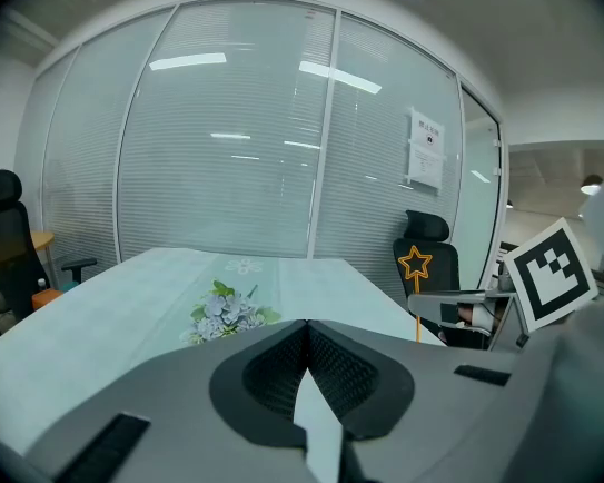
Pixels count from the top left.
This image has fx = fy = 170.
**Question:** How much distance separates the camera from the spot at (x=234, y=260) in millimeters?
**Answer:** 722

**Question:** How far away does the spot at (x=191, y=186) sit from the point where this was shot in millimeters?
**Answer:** 720

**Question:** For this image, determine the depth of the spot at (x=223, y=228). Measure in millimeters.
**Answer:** 788

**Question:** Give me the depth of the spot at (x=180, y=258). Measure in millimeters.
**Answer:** 658

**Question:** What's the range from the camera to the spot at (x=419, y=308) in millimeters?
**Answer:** 163

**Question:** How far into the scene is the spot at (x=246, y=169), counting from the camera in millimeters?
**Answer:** 742

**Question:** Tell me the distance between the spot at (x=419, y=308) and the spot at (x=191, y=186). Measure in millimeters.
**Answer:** 942

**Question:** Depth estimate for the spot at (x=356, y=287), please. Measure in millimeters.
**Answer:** 591

